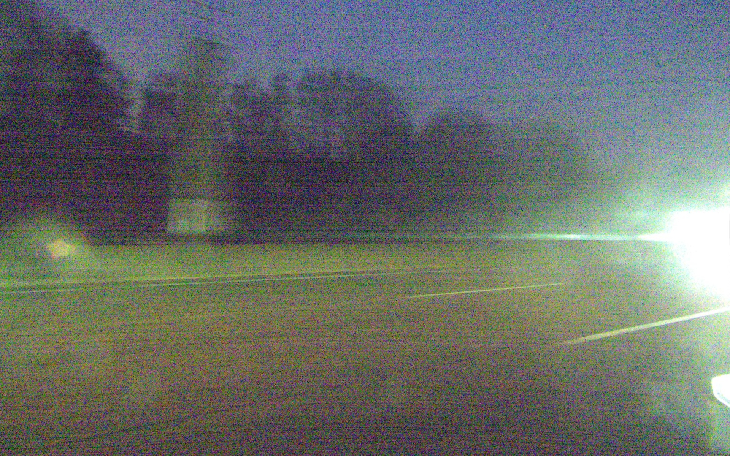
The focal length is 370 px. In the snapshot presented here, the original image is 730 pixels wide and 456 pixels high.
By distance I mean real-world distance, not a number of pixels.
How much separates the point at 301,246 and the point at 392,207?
1504 inches

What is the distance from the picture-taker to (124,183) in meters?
37.1

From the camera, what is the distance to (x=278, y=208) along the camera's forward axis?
42.3m

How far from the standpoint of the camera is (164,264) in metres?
10.6

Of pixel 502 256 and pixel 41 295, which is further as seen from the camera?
pixel 502 256

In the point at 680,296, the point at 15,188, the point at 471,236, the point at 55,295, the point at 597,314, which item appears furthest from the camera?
the point at 15,188

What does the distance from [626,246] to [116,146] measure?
45.7m

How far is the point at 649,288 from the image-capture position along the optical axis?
32.2ft

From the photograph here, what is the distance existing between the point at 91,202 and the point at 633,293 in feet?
130

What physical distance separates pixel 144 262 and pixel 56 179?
31633mm

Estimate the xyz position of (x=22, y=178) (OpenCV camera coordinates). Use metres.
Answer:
(-29.23, -4.30, 31.71)

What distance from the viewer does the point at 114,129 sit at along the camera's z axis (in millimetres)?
39220

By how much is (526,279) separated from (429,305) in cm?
483

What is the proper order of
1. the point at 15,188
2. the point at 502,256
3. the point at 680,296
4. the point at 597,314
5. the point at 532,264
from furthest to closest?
the point at 15,188
the point at 502,256
the point at 532,264
the point at 680,296
the point at 597,314

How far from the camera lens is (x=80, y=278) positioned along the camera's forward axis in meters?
9.55

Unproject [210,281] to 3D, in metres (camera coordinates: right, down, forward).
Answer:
(-4.56, 1.42, 10.82)

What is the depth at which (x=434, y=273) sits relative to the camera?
12595 millimetres

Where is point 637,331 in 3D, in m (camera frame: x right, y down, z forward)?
(4.21, 1.50, 5.84)

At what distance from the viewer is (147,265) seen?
10.3 metres

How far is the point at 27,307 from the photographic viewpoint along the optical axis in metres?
6.51

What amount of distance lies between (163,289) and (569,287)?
33.4 ft

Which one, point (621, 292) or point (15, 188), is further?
point (15, 188)

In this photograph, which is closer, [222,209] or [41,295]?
[41,295]
